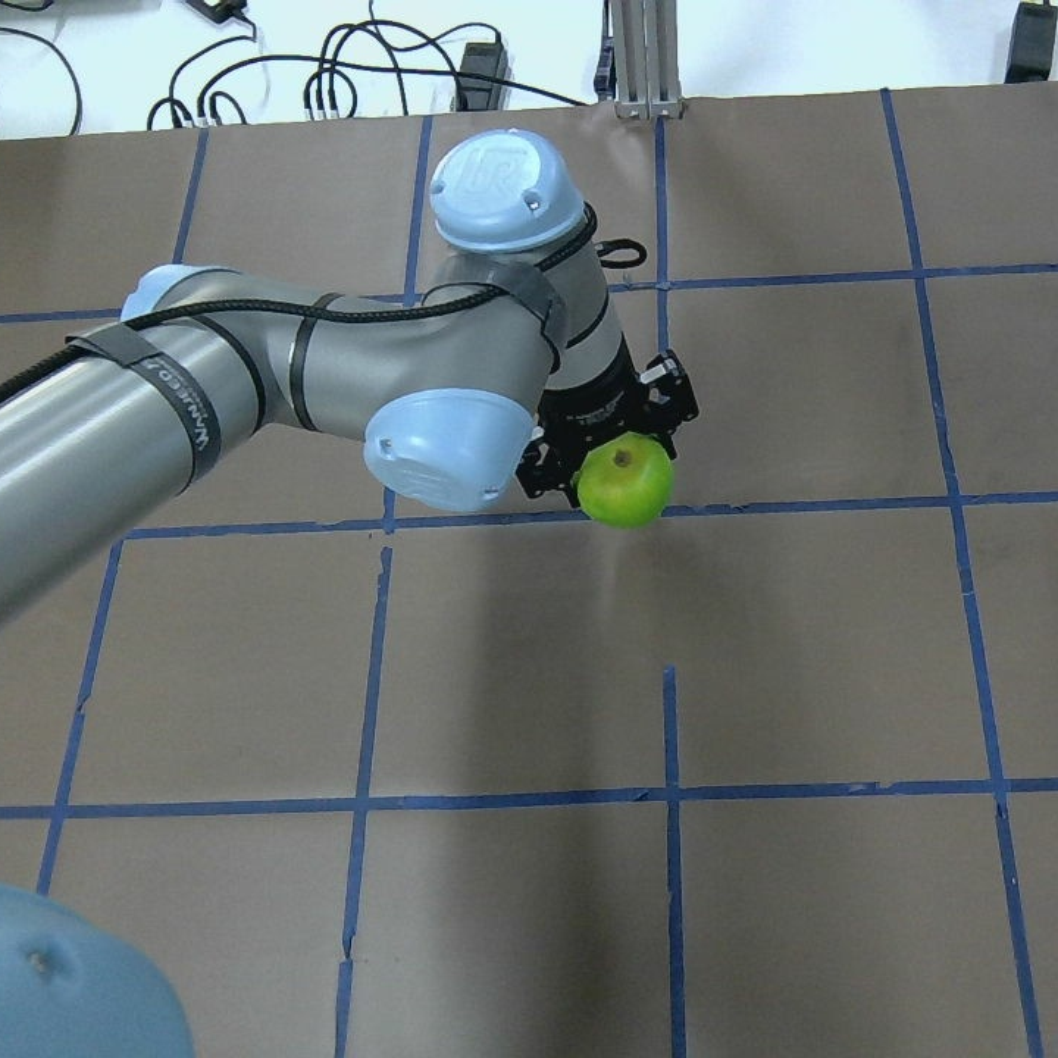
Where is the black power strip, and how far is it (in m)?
(481, 58), 1.196 m
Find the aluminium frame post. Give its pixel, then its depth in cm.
(645, 46), 98.6 cm
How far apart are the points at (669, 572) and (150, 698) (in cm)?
43.7
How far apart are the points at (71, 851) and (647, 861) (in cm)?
44.7
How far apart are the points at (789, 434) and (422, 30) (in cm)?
73.3
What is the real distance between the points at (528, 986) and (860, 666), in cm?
34.8
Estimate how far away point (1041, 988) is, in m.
0.72
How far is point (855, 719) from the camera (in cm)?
80.1
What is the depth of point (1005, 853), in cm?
75.5
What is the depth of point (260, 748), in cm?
82.1
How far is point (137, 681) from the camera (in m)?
0.84
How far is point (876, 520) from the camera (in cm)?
86.9
